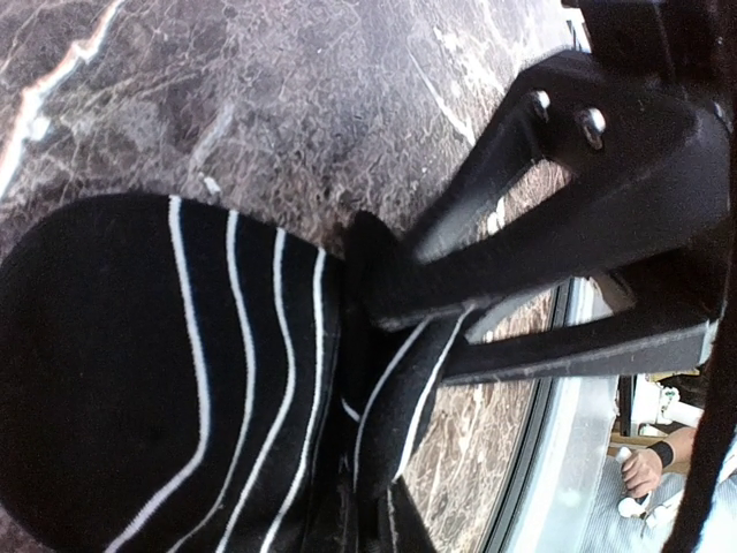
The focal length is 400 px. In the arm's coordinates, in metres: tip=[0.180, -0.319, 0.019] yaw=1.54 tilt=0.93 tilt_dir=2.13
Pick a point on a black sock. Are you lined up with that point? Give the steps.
Black sock: pixel (115, 369)
Going straight down, the gripper lands at: (360, 481)
Gap right in the image ~ -0.055 m
Gap up in the image ~ 0.036 m
Image right, in the arm's axes = (cos(yaw), sin(yaw)) = (cos(1.54), sin(1.54)) = (0.031, 1.000)
Image up, in the arm's axes = (-sin(yaw), cos(yaw)) = (-1.000, 0.031)
Move = gap right * image right + gap up * image up = -0.055 * (0.031, 1.000) + 0.036 * (-1.000, 0.031) = (-0.038, -0.054) m
New position = tip + move = (0.180, -0.319) + (-0.038, -0.054) = (0.142, -0.373) m
Length of the move = sqrt((-0.038)**2 + (-0.054)**2) = 0.066 m
Lined up (within 0.02 m)? 0.066 >= 0.02, so no
